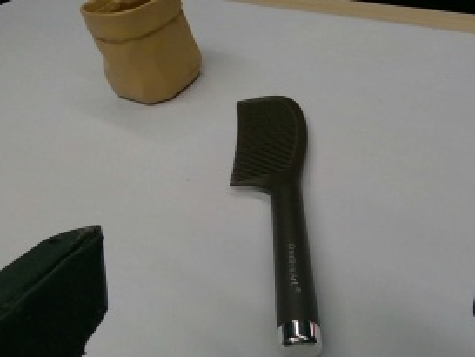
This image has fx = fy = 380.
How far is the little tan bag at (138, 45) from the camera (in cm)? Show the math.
Real size: about 7.5 cm
Opposite edges: (102, 60), (188, 27)
Apparent size = sqrt((188 - 102)^2 + (60 - 27)^2) = 92 px
Depth = focal length * real size / apparent size = 380 * 7.5 / 92 = 31.0 cm
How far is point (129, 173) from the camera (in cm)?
26.9
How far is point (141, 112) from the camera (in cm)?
32.0
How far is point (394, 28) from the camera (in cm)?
36.5
